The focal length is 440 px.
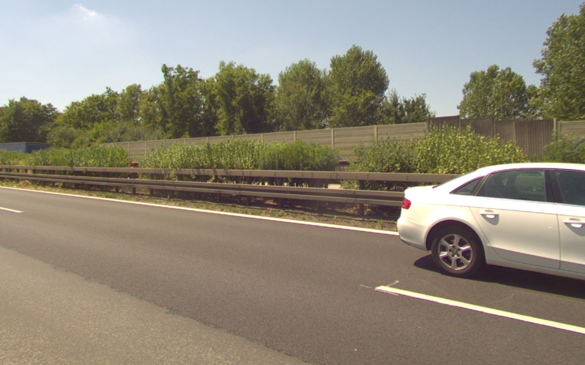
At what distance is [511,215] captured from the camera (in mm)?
5345

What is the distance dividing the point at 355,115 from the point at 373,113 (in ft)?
7.15

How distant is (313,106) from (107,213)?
1592 inches

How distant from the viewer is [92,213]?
495 inches

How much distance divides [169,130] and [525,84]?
4383cm

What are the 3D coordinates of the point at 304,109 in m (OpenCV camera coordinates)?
(1.17, -7.39, 45.48)

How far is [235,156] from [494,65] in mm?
35719

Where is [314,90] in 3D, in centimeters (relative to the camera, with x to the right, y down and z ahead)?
(221, -927, 4525)

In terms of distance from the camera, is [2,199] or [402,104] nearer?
[2,199]

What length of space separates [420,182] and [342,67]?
44.3m

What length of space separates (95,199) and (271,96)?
35.7 meters

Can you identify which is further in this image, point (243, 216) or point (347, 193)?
point (243, 216)

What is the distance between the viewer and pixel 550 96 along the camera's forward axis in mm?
32315

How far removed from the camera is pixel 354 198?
6.63 meters

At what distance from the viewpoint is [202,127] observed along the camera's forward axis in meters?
59.5

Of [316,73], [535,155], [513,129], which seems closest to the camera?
[535,155]

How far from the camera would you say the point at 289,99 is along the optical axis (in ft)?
165

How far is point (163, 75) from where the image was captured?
5975 centimetres

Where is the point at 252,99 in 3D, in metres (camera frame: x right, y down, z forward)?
(-4.49, -9.10, 48.94)

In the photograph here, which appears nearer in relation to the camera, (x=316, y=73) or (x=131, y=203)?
(x=131, y=203)

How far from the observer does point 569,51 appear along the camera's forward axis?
31069 mm

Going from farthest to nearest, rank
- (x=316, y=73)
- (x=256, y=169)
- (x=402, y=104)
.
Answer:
(x=316, y=73), (x=402, y=104), (x=256, y=169)

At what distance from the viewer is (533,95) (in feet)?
135
